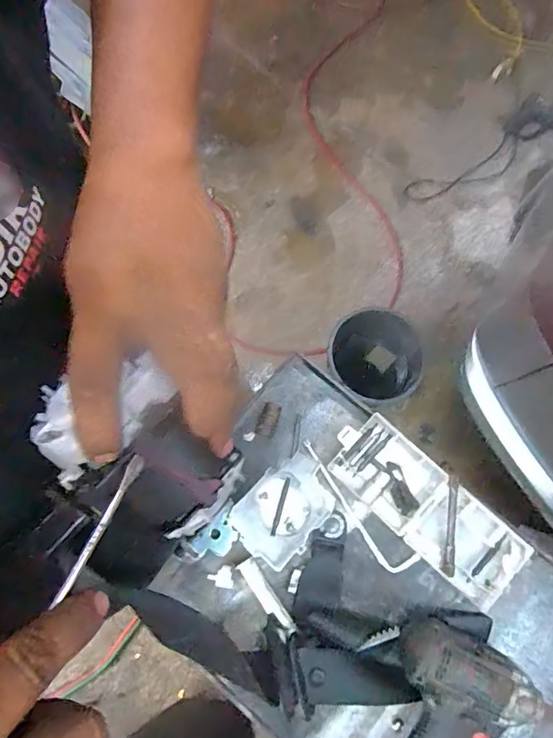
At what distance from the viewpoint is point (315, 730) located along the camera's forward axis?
1.596 ft

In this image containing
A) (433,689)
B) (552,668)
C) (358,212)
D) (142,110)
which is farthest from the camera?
(358,212)

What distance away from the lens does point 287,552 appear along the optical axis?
0.52 metres

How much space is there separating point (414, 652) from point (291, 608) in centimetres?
12.7

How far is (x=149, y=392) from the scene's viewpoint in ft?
0.84

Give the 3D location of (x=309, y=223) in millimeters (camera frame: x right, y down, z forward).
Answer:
(106, -474, 1576)

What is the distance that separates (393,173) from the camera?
168.0 centimetres

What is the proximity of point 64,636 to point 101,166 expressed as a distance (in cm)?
22.6

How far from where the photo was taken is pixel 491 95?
1.62m

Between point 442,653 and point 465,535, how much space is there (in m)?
0.13

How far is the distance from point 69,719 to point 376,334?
4.262 ft

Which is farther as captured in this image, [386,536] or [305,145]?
[305,145]

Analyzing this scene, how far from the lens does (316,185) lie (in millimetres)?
1622

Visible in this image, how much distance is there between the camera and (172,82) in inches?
11.23

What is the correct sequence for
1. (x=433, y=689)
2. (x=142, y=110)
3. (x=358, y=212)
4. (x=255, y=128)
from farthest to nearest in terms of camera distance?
(x=255, y=128) > (x=358, y=212) > (x=433, y=689) > (x=142, y=110)

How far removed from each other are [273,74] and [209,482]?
1.87m

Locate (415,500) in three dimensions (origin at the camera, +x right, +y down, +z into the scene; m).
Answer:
(0.155, 0.147, 0.541)

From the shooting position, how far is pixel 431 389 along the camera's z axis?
1.47 meters

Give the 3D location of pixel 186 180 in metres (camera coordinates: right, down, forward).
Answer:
(-0.051, -0.106, 0.272)

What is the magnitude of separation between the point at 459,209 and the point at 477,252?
0.612ft

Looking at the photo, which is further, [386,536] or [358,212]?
[358,212]

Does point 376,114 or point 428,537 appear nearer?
point 428,537

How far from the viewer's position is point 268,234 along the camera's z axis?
1.57 meters
